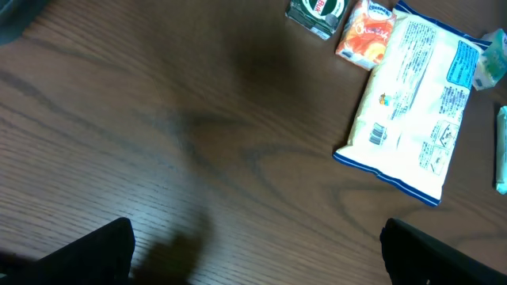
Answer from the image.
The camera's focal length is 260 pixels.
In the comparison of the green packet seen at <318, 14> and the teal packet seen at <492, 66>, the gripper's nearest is the green packet.
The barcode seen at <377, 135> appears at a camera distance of 0.295 meters.
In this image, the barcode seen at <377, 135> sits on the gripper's right.
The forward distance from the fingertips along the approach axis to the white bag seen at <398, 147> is 0.191 meters.
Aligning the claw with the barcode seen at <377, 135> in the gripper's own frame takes 0.141 meters right and 0.050 meters down.
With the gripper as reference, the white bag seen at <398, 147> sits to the right.
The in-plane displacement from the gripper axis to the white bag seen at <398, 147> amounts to 0.165 meters right and 0.061 meters down.
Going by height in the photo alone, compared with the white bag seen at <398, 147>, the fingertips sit lower.
